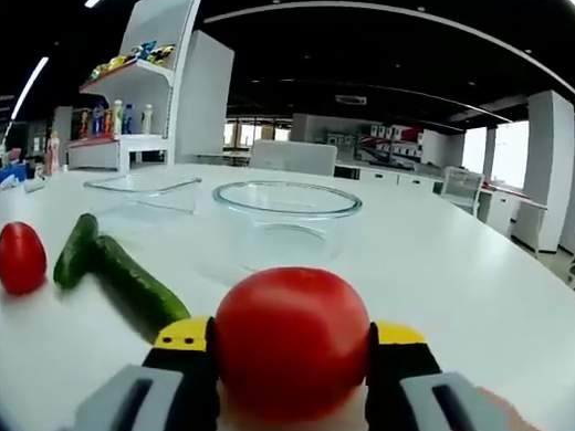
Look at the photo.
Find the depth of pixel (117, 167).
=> Roughly 32.7 inches.
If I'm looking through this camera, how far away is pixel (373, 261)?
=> Roughly 9.8 inches.
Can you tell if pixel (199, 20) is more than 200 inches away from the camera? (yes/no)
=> No.
